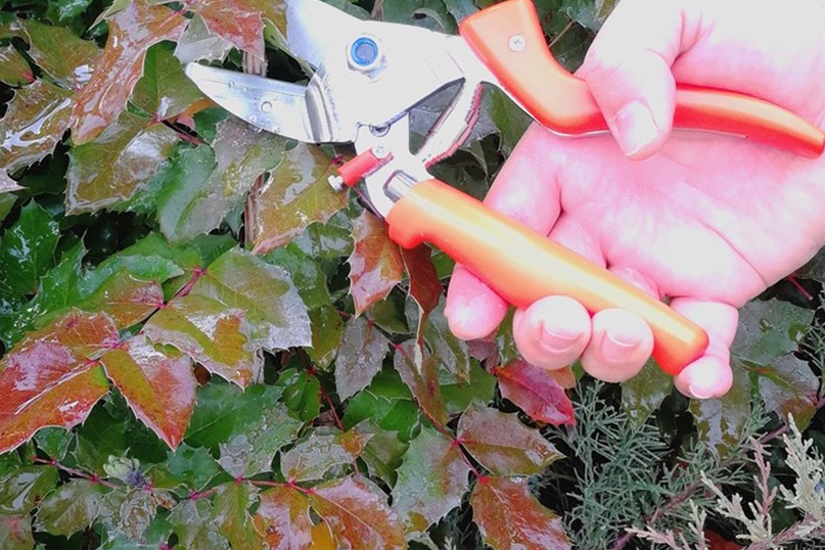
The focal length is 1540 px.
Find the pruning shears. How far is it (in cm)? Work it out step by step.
Pixel: (457, 77)
Endpoints: (196, 63), (817, 153)
Apparent span = √((817 − 196)² + (153 − 63)²) = 627 px
Actual span ≈ 19.6 cm
Distance from the camera = focal length × actual span / apparent span = 1540 × 19.6 / 627 = 48.1 cm
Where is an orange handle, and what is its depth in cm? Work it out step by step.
Pixel: (582, 113)
Endpoints: (463, 36), (821, 147)
Apparent span = √((821 − 463)² + (147 − 36)²) = 375 px
Actual span ≈ 11.9 cm
Distance from the camera = focal length × actual span / apparent span = 1540 × 11.9 / 375 = 48.9 cm
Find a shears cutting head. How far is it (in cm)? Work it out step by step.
Pixel: (360, 88)
Endpoints: (187, 67), (477, 101)
Apparent span = √((477 − 187)² + (101 − 67)²) = 292 px
Actual span ≈ 9.1 cm
Distance from the camera = focal length × actual span / apparent span = 1540 × 9.1 / 292 = 48.0 cm
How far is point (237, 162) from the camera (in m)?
0.473
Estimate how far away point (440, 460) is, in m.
0.513
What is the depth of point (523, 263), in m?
0.477
